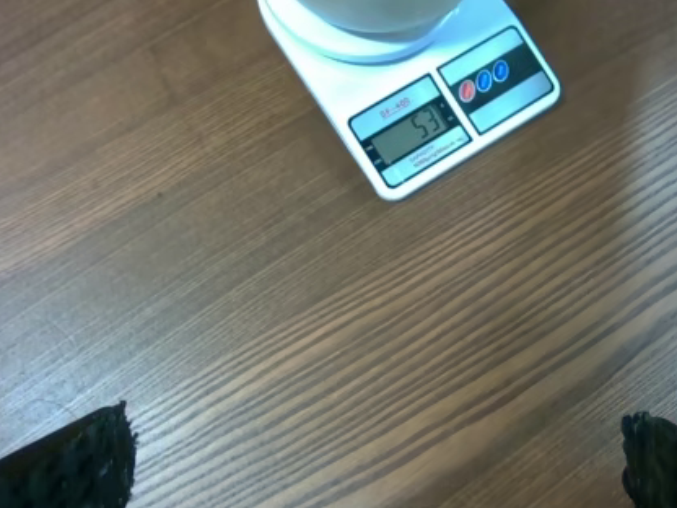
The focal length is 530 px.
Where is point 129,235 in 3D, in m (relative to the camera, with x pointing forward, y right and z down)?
(0.360, -0.136, -0.012)

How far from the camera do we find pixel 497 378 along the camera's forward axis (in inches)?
13.11

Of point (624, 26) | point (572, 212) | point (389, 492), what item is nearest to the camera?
point (389, 492)

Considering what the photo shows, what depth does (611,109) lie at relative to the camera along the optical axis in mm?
364

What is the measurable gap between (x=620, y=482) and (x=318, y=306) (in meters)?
0.223

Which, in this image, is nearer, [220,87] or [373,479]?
[373,479]

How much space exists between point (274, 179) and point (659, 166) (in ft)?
0.894

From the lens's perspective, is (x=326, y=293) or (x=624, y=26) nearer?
(x=326, y=293)

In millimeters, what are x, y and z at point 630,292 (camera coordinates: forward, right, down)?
(339, 198, 26)

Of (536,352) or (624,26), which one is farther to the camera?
(624,26)

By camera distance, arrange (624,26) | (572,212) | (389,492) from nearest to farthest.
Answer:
(389,492) < (572,212) < (624,26)

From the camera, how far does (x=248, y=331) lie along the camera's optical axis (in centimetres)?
34.5

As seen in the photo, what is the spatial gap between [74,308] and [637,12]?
1.483ft

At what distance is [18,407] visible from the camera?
1.121 ft

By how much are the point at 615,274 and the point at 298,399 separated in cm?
22.7

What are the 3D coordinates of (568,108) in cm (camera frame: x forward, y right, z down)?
(36.6, 16.6, -10.5)

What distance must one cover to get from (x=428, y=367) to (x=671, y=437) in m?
0.258

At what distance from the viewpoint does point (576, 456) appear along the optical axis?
1.056ft

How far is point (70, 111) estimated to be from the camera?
37.9 centimetres

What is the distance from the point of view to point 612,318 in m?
0.337

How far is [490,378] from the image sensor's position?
1.093ft

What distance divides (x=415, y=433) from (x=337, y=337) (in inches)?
3.06

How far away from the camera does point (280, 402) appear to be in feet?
1.103
